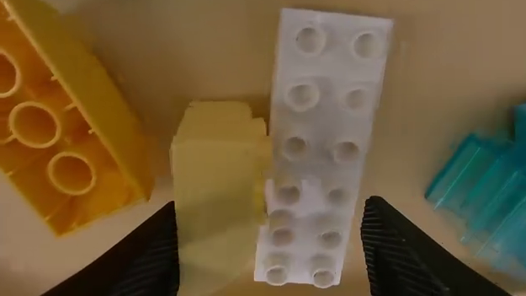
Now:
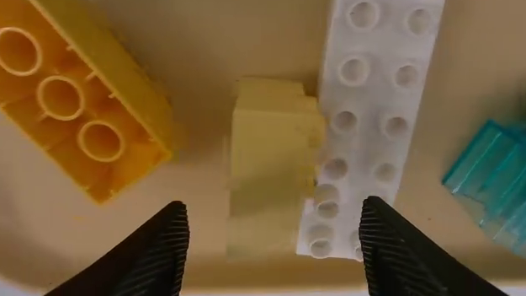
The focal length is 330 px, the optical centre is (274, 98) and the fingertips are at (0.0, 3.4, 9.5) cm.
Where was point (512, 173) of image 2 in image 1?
[493, 189]
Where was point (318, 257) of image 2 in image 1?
[275, 284]
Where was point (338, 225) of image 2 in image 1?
[295, 251]
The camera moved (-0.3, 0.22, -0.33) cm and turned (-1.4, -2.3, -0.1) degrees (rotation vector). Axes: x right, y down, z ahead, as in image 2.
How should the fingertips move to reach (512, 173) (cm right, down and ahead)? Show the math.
Same point in image 1: (493, 189)
Lens distortion: small
With the camera's turn undone = (493, 189) rotated by (1.4, 2.3, 0.1) degrees = (511, 183)
Disparity in y = 183 - 173 = 10 px
Pixels from centre = 183 - 98 = 85 px
Depth = (focal length · move down - pixels from centre · move ahead) / disparity = (330 · 0.22 - 85 · (-0.33)) / 10 = (72.6 - (-28.05)) / 10 = 100.65 / 10 = 10.1 cm
Right of the camera = (x - centre x) · depth / focal length = (512 - 274) · 10.1 / 330 = 7.3 cm
Down from the camera = (y - centre y) · depth / focal length = (173 - 98) · 10.1 / 330 = 2.3 cm
Offset = (right, down, depth) - fingertips = (7.3, 2.3, 10.1) - (0.0, 3.4, 9.5) = (7.3, -1.1, 0.6) cm
Between the fingers? no
